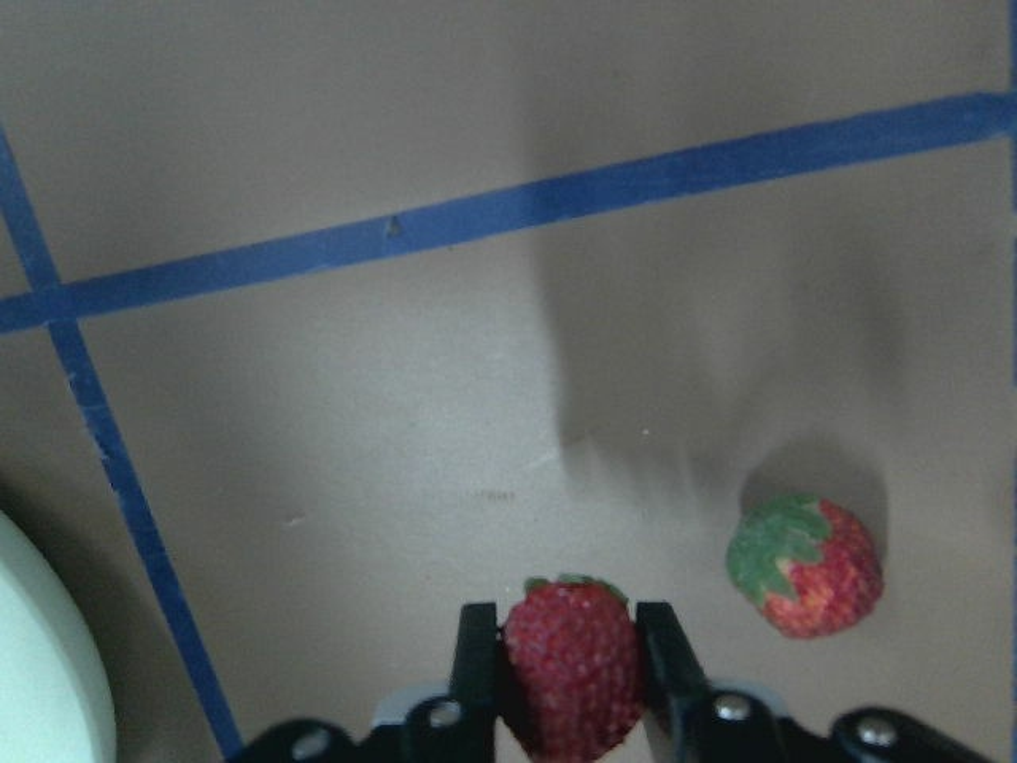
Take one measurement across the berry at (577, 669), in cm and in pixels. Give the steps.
Actual span ≈ 2.4 cm
Edges: (510, 669), (641, 669)
Apparent span = 641 − 510 = 131 px
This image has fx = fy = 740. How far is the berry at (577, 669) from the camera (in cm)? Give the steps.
Distance = focal length × actual span ÷ apparent span = 740 × 2.4 ÷ 131 = 13.6 cm
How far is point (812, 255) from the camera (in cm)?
16.1
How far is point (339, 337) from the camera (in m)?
0.19
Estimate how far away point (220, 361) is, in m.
0.20
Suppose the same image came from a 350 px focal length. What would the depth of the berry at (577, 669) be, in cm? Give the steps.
Distance = focal length × actual span ÷ apparent span = 350 × 2.4 ÷ 131 = 6.4 cm
